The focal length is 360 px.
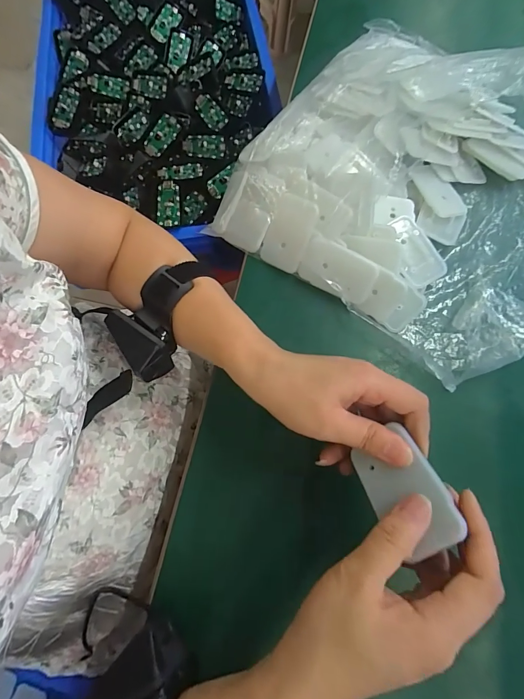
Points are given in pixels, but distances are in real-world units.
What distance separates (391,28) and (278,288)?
13.84 inches

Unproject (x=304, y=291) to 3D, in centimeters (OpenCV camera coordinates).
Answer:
(4.1, -6.1, 34.9)

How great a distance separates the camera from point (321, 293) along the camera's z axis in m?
0.345

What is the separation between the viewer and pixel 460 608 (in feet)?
0.630

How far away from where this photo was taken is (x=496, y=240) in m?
0.355

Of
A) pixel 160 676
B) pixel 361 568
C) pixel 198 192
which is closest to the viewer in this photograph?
pixel 361 568

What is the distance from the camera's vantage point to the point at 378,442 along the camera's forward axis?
233 mm

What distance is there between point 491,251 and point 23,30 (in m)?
2.152

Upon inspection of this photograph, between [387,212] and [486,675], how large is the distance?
36.4 centimetres

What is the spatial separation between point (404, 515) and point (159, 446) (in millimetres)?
217

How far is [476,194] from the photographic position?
1.201 feet

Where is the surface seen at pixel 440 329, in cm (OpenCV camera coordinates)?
(16.5, -2.3, 33.6)

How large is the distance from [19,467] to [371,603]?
19.8 cm

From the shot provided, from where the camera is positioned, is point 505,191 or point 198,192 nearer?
point 505,191

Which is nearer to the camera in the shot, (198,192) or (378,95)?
(378,95)

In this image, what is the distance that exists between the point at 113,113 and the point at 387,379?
0.602 meters

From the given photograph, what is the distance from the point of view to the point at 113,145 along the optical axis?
0.527 metres

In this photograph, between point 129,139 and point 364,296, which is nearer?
point 364,296

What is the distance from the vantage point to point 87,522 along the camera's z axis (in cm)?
29.5

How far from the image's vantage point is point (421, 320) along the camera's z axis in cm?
33.8

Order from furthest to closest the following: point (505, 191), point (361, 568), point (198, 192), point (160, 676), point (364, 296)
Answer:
point (198, 192) → point (505, 191) → point (364, 296) → point (160, 676) → point (361, 568)

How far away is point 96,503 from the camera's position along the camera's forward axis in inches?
11.78

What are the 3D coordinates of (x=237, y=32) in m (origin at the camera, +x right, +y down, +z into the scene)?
(-0.044, -0.589, 0.595)
